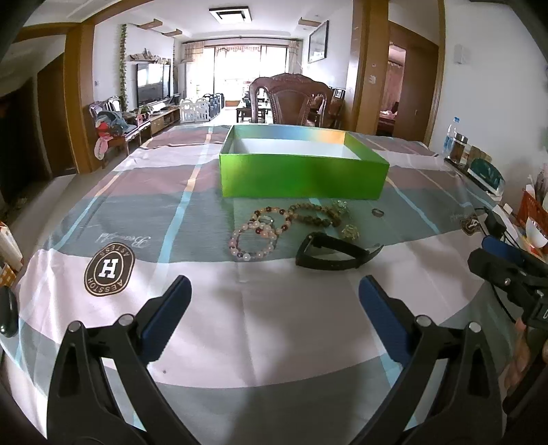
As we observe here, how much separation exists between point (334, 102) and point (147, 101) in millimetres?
3728

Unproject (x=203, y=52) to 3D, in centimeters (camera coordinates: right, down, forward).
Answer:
(-193.1, -450.8, 421.2)

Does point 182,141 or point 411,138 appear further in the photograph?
point 411,138

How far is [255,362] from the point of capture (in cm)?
13.7

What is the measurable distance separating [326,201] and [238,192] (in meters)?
0.14

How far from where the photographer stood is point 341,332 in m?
0.16

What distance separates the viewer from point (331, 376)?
12.8 centimetres

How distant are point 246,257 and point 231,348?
0.10m

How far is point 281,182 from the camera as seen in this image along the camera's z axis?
0.32 metres

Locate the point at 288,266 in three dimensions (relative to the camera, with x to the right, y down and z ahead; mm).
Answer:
(15, 53, 222)

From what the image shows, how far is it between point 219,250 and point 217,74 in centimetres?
611.0

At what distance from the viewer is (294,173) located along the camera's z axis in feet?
1.00

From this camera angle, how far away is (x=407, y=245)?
0.26 meters

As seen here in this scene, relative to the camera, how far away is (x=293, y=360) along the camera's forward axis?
141 millimetres

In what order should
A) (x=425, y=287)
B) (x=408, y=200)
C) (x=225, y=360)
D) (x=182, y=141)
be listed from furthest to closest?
(x=182, y=141)
(x=408, y=200)
(x=425, y=287)
(x=225, y=360)

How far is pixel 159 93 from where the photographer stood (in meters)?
3.77

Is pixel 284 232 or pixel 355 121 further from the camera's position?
pixel 355 121

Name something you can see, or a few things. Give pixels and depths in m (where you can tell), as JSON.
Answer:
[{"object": "pink bead bracelet", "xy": [252, 245]}, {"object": "brown bead bracelet", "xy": [313, 212]}, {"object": "black watch", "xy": [334, 253], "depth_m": 0.242}, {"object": "wooden chair", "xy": [291, 99], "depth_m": 1.001}, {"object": "small dark ring", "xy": [377, 213]}, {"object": "open green box", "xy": [303, 175], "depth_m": 0.310}]
